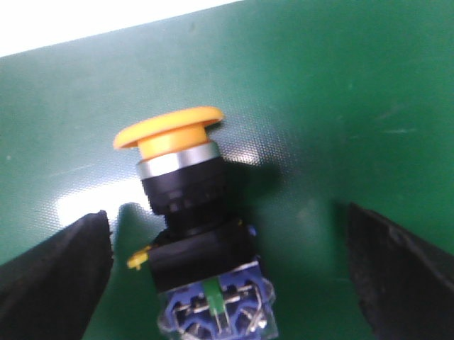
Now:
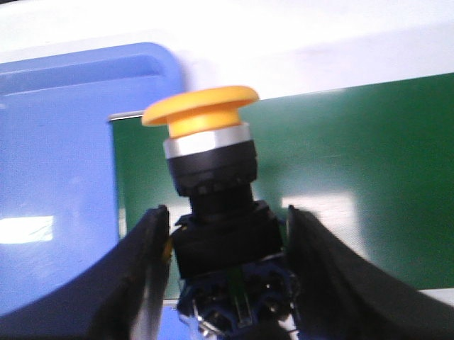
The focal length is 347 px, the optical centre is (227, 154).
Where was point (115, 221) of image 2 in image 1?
out of view
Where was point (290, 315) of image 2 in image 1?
moved
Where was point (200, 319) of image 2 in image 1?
moved
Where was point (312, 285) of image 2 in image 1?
on the gripper
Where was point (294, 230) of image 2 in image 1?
on the gripper
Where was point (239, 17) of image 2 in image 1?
out of view
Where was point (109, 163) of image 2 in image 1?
out of view
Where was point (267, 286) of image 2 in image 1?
moved
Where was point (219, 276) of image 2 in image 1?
moved
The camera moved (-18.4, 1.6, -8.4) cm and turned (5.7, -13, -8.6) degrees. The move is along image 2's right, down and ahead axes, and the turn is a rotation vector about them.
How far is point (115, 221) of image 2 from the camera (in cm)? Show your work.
Match in image 1: out of view, so can't triangulate
Estimated depth ≈ 35.4 cm
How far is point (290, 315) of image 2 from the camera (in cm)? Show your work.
Match in image 1: it moved, so can't triangulate
Estimated depth ≈ 10.8 cm
